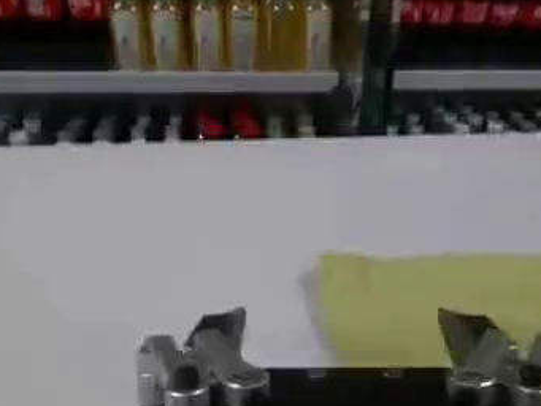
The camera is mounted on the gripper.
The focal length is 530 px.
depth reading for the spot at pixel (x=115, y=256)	37.5cm
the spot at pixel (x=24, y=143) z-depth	106.0cm
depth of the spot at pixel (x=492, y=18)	106.7cm
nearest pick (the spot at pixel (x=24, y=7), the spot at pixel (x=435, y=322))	The spot at pixel (x=435, y=322)
